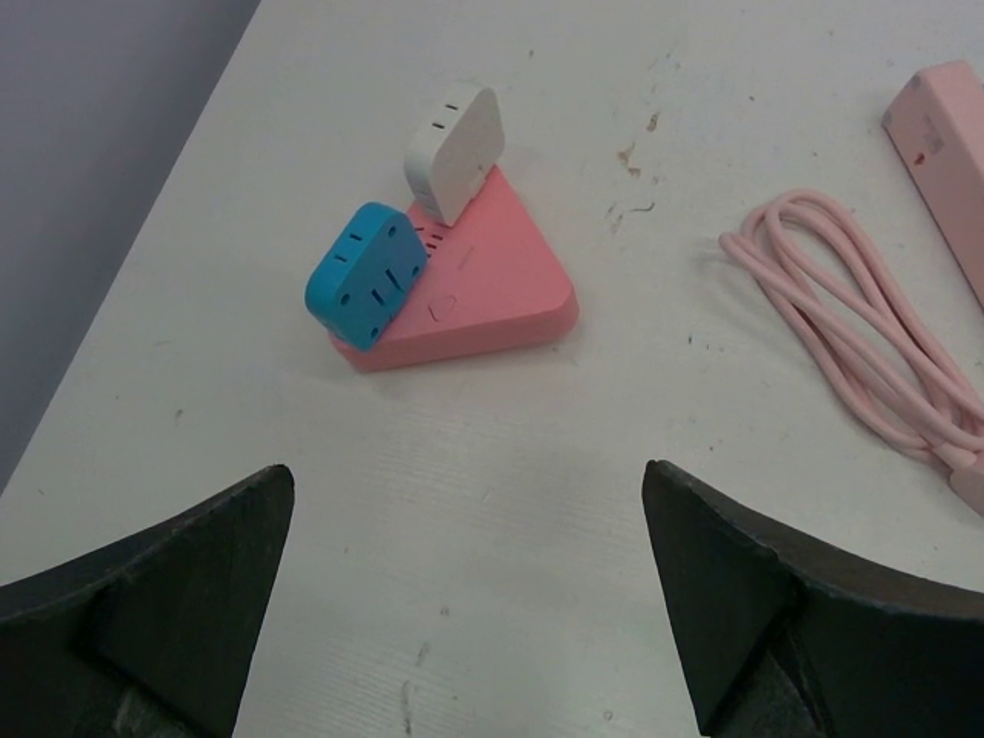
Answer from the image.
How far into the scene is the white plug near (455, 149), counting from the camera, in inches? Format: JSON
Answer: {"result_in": 11.7}
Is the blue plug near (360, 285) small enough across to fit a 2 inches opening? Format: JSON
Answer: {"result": false}
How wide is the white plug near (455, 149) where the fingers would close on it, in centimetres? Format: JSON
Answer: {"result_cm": 6.7}
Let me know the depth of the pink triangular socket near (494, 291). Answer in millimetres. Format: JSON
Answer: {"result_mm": 312}
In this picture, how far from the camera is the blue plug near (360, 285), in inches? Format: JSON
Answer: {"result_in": 10.9}
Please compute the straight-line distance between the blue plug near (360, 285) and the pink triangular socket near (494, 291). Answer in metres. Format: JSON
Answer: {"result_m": 0.071}
